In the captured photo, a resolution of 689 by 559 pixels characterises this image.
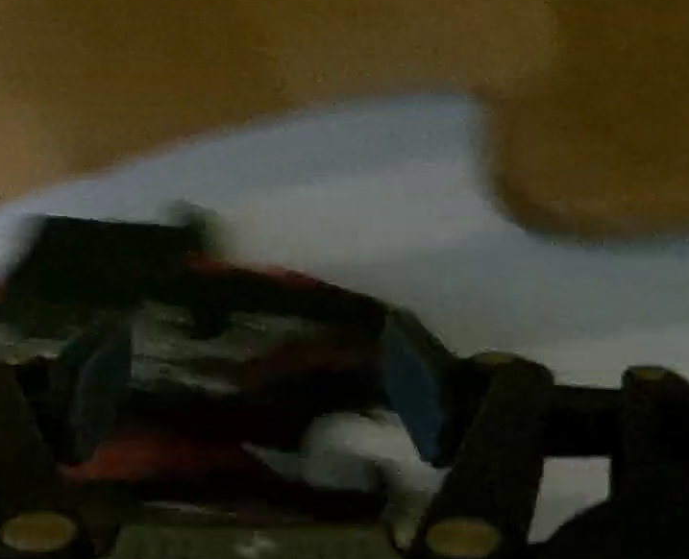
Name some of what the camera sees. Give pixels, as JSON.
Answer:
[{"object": "sweater", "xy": [189, 338]}]

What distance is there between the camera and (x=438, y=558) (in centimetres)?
6.0

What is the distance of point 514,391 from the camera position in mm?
94

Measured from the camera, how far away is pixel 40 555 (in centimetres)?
5.6

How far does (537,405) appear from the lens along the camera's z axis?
0.090 metres
